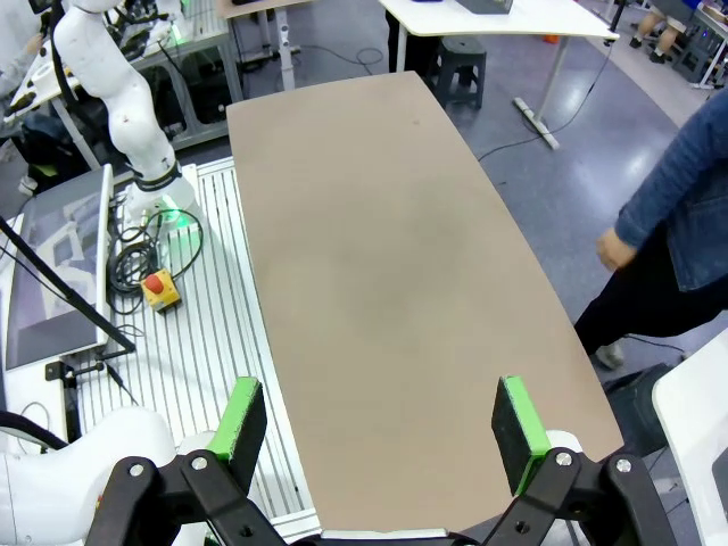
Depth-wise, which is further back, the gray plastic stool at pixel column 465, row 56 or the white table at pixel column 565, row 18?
gray plastic stool
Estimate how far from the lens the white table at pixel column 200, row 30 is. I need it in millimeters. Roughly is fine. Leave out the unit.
1628
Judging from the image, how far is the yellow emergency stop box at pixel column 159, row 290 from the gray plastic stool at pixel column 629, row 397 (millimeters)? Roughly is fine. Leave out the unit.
1483
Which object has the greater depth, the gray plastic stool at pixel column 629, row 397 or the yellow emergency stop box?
gray plastic stool
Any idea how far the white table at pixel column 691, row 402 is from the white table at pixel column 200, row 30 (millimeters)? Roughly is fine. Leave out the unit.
2345
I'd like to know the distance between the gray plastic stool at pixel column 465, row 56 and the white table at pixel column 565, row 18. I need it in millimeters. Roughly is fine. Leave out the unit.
701
